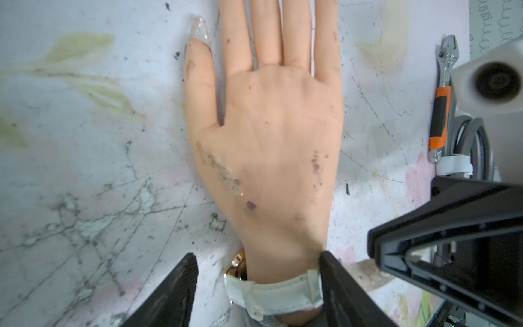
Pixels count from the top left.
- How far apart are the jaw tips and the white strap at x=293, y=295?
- 2.7 cm, roughly.
